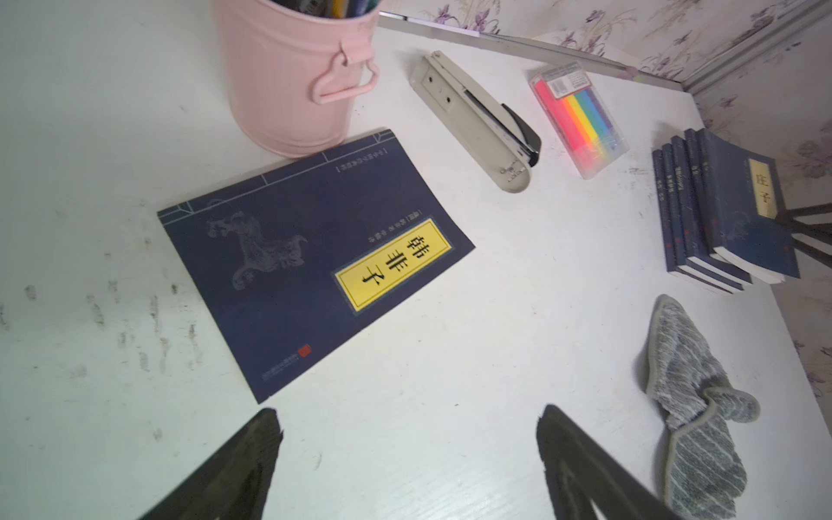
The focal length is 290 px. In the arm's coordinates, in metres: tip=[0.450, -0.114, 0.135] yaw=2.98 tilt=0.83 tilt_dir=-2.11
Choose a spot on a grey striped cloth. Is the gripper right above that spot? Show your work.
Grey striped cloth: at (693, 397)
Where the gripper would land: (345, 382)
Gap right in the picture ≈ 0.358 m
Gap up in the picture ≈ -0.025 m
Picture right, in the arm's axes = (cos(yaw), sin(yaw)) = (cos(2.98), sin(2.98)) = (-0.987, 0.161)
Picture up, in the arm's axes = (-sin(yaw), cos(yaw)) = (-0.161, -0.987)
Move = gap right × picture right + gap up × picture up = 0.358 × (-0.987, 0.161) + (-0.025) × (-0.161, -0.987) = (-0.349, 0.082) m
New position = tip + move = (0.450, -0.114) + (-0.349, 0.082) = (0.101, -0.032) m
Length of the move = √((-0.349)² + 0.082²) = 0.359 m
Lined up (within 0.02 m)? 0.359 ≥ 0.02, so no
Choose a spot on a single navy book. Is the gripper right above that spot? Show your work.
Single navy book: at (306, 252)
Where the gripper would land: (345, 382)
Gap right in the picture ≈ -0.035 m
Gap up in the picture ≈ 0.084 m
Picture right, in the arm's axes = (cos(yaw), sin(yaw)) = (cos(2.98), sin(2.98)) = (-0.987, 0.161)
Picture up, in the arm's axes = (-sin(yaw), cos(yaw)) = (-0.161, -0.987)
Move = gap right × picture right + gap up × picture up = -0.035 × (-0.987, 0.161) + 0.084 × (-0.161, -0.987) = (0.021, -0.089) m
New position = tip + move = (0.450, -0.114) + (0.021, -0.089) = (0.471, -0.203) m
Length of the move = √(0.021² + (-0.089)²) = 0.091 m
Lined up (within 0.02 m)? 0.091 ≥ 0.02, so no
